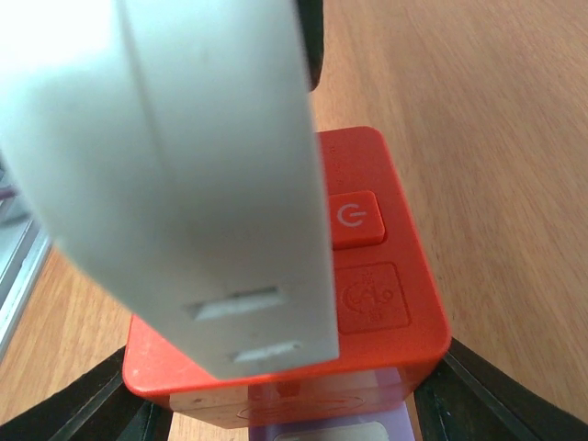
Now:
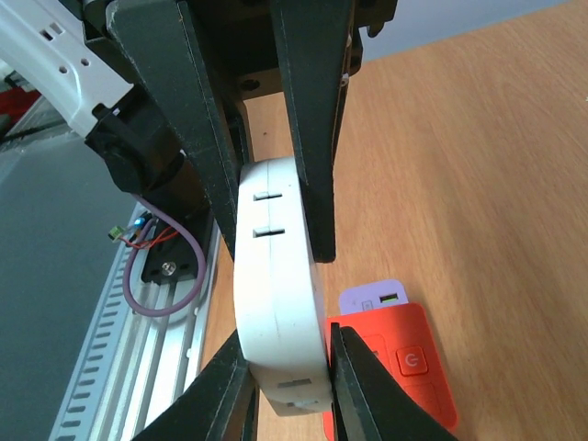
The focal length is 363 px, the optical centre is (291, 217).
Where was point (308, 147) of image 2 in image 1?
moved
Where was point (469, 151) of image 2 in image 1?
[452, 38]
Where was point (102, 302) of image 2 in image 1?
out of view
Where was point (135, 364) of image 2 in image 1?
out of view
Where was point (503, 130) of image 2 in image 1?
[495, 19]
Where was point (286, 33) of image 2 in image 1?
moved
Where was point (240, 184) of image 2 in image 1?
moved
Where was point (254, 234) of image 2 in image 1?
moved
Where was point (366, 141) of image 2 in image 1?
hidden
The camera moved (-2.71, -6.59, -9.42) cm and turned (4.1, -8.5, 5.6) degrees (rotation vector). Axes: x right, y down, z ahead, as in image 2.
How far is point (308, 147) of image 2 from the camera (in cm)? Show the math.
In image 1: it moved, so can't triangulate
Depth by eye: about 9.4 cm
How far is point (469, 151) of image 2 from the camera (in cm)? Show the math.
In image 1: (452, 38)
Lens distortion: small
With the camera's turn undone = (452, 38) rotated by (-4.1, 8.5, -5.6) degrees = (496, 39)
Disparity in y = 39 - 151 = -112 px
Pixels from centre = 39 - 217 = -178 px
Depth = (focal length * move down - pixels from centre * move ahead) / disparity = (363 * (-6.59) - (-178) * (-9.42)) / (-112) = (-2392.17 - 1676.76) / (-112) = -4068.93 / (-112) = 36.3 cm
